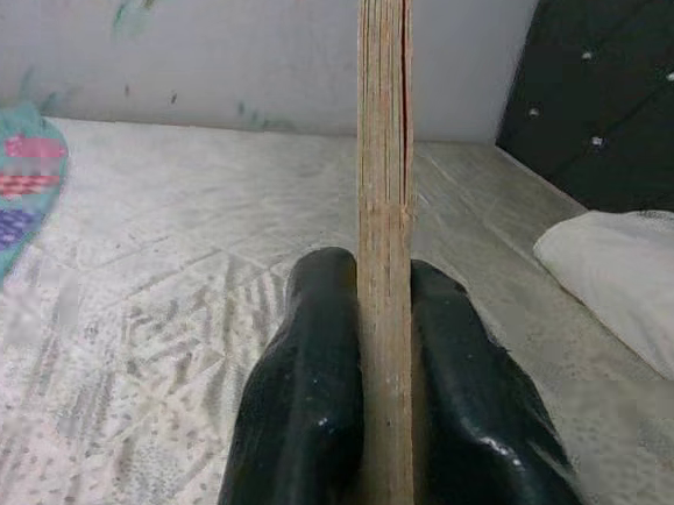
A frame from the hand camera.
From the viewpoint of this photo, the point at (x=406, y=12) is 86 mm away.
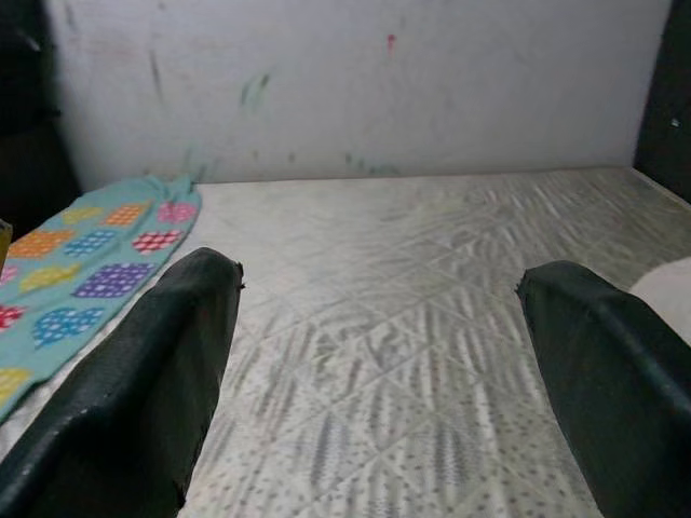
From the viewpoint of this photo, the point at (x=373, y=457) is 518 mm away.
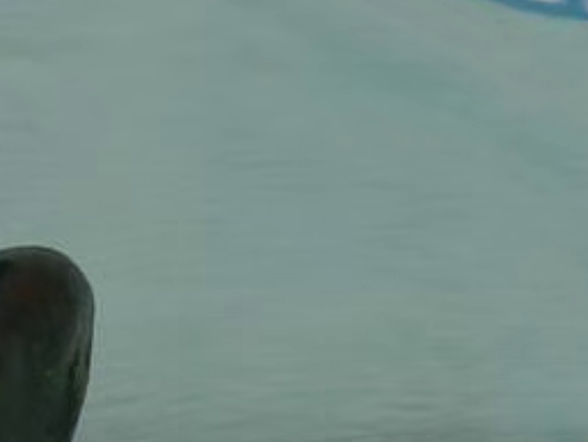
From the viewpoint of this photo, the point at (x=307, y=420) is 173 mm away.
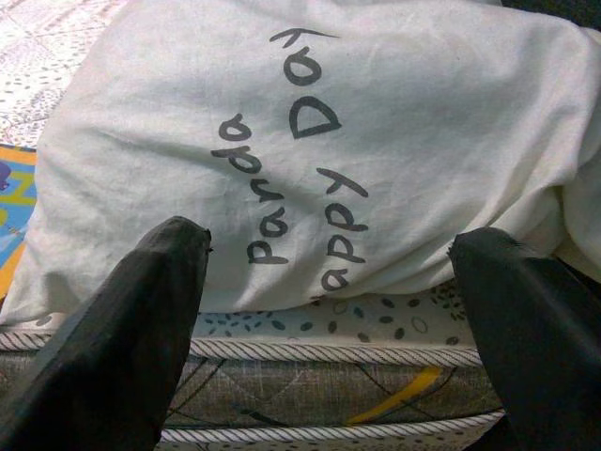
From the viewpoint of this photo, the point at (x=441, y=414) is 248 mm away.
